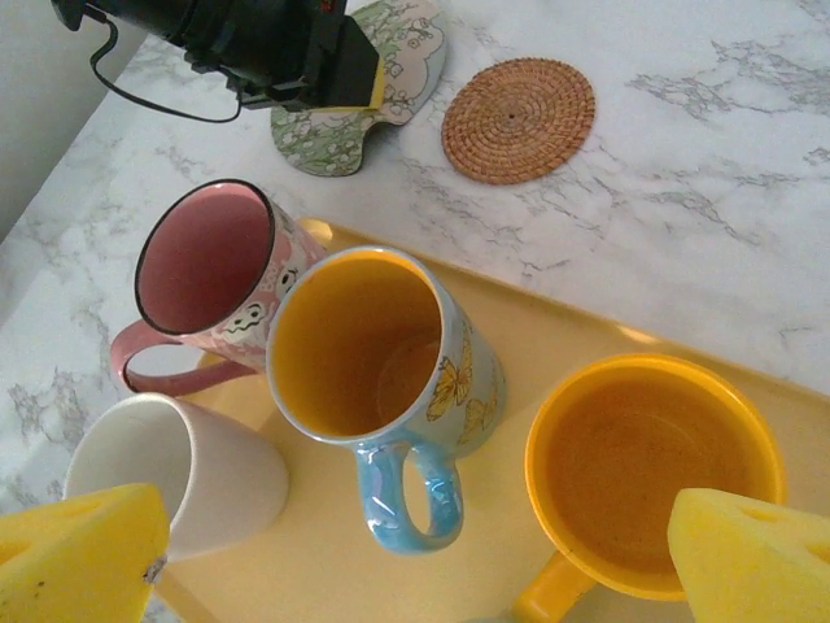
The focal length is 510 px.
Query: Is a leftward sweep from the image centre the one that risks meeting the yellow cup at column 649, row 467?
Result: no
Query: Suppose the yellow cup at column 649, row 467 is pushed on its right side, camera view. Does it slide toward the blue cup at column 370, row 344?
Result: yes
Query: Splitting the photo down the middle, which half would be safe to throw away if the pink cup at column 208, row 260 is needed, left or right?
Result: right
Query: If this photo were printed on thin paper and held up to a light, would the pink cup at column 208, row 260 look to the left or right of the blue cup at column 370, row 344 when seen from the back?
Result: right
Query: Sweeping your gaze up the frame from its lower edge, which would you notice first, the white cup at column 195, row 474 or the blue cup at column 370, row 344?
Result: the white cup
